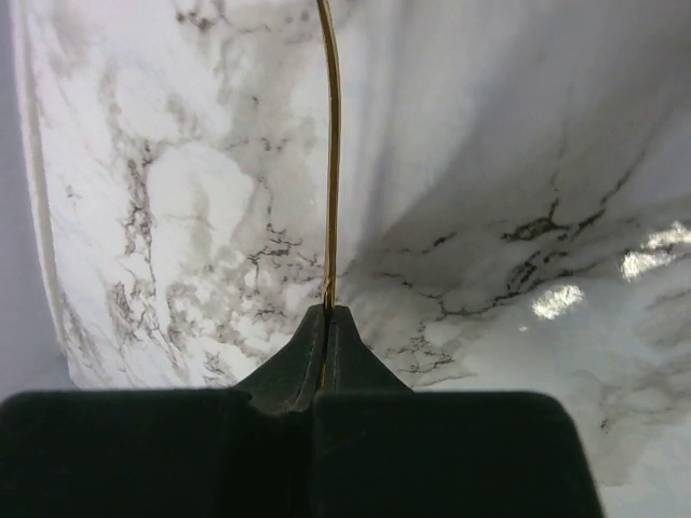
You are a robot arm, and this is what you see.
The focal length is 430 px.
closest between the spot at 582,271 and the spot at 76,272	The spot at 582,271.
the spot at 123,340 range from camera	35cm.
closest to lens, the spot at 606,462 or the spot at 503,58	The spot at 503,58.
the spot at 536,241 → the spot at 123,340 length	35cm.
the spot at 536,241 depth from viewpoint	11cm.
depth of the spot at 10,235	32cm.
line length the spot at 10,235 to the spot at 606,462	40cm.
